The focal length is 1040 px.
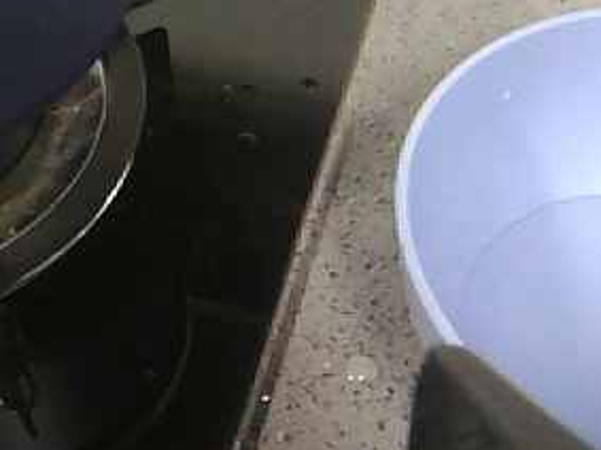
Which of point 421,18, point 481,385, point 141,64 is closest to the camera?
point 481,385

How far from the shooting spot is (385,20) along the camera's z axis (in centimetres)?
39.8

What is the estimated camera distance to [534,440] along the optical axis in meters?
0.095

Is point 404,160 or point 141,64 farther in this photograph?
point 141,64

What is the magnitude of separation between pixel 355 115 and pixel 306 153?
0.029m

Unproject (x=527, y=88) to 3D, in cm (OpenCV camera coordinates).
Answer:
(6.3, -3.9, 30.0)

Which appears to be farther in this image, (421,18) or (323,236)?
(421,18)

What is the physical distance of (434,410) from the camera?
0.358 feet

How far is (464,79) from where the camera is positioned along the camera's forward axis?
281 millimetres

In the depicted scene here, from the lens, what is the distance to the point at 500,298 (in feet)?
1.025

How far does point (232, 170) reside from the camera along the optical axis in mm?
344

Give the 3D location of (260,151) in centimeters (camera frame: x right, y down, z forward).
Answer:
(-1.3, -2.5, 35.0)

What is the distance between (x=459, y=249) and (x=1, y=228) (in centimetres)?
13.8

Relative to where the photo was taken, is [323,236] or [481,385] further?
[323,236]

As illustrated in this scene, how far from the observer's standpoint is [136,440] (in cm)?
28.7

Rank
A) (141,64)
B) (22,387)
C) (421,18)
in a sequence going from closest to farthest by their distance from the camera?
(22,387)
(141,64)
(421,18)

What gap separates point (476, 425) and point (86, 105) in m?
0.271

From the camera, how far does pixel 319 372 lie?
30.9 cm

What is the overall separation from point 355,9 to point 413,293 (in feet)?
0.578

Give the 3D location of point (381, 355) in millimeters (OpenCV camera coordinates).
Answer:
(23, 38, 313)

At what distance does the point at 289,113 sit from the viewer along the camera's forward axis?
0.361m

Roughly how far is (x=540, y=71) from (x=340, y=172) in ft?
0.263

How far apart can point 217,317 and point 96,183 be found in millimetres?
60
